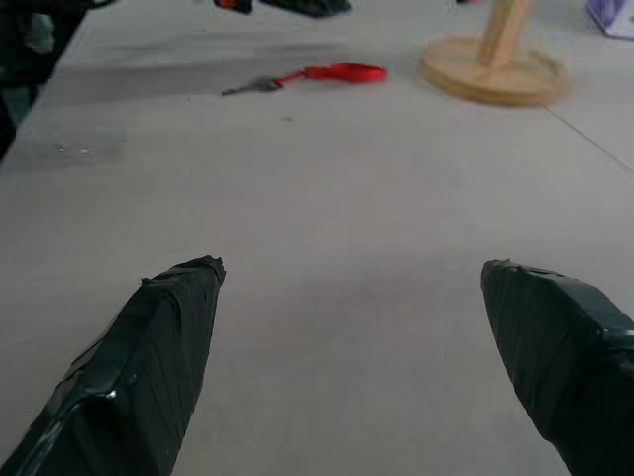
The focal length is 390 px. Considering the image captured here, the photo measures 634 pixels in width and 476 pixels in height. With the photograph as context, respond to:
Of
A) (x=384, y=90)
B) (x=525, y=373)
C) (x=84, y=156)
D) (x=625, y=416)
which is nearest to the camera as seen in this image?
(x=625, y=416)

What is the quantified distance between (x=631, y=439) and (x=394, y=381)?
0.264ft

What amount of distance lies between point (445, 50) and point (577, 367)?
0.347m

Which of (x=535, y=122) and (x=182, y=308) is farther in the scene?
(x=535, y=122)

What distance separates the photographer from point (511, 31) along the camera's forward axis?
31.9 centimetres

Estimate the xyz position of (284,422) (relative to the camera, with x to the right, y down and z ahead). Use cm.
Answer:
(-0.8, 5.6, 11.8)

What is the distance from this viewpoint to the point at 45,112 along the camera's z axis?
0.279 meters

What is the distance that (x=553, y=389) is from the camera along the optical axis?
70 mm

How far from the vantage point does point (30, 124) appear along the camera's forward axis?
269 millimetres

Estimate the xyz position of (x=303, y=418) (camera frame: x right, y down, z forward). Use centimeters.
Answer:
(-0.2, 5.7, 12.1)

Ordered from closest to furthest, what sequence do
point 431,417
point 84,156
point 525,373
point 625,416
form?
point 625,416 < point 525,373 < point 431,417 < point 84,156

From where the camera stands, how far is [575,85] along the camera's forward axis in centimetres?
33.4

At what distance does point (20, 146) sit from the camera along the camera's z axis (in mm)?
250

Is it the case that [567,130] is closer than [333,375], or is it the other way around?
[333,375]

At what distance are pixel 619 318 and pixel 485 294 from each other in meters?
0.038

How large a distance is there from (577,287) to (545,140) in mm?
245

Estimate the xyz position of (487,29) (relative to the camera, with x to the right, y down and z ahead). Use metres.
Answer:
(0.147, -0.173, 0.320)

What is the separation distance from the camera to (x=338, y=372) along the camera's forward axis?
133 mm

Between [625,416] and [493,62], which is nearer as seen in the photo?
[625,416]

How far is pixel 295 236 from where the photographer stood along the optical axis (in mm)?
196

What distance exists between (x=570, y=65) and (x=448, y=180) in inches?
9.53

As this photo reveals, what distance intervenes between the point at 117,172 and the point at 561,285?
0.769 ft

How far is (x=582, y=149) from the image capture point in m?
0.265
